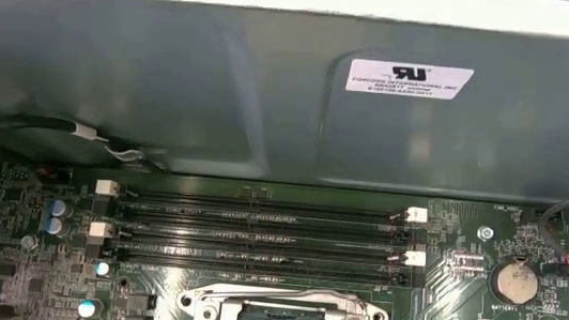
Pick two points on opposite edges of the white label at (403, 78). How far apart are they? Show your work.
True size ≈ 3.0 cm
Edges: (349, 74), (463, 84)
Apparent size = √((463 − 349)² + (84 − 74)²) = 114 px
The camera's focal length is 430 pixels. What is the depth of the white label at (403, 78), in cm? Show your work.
Distance = focal length × true size / apparent size = 430 × 3.0 / 114 = 11.3 cm
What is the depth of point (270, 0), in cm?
7.0
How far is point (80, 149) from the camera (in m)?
0.195
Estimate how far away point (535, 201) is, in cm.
21.3
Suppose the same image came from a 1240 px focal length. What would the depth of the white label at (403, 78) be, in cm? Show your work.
Distance = focal length × true size / apparent size = 1240 × 3.0 / 114 = 32.6 cm
